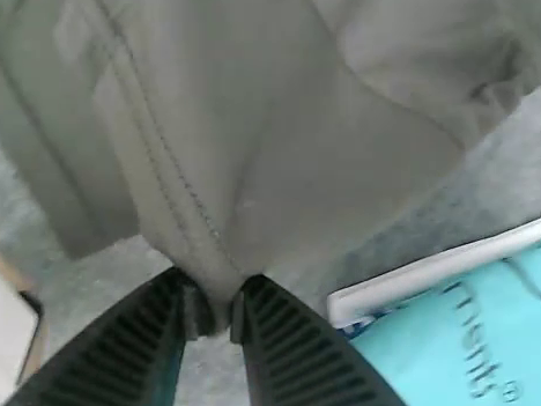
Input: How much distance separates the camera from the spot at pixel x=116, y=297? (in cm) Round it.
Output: 25 cm
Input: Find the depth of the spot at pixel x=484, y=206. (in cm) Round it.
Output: 28 cm
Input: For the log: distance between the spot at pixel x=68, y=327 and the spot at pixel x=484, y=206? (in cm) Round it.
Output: 22 cm
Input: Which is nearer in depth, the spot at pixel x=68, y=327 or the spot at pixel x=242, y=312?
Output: the spot at pixel x=242, y=312
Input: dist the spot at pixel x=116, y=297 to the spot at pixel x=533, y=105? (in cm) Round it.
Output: 23 cm
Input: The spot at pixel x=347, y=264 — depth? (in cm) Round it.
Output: 27 cm
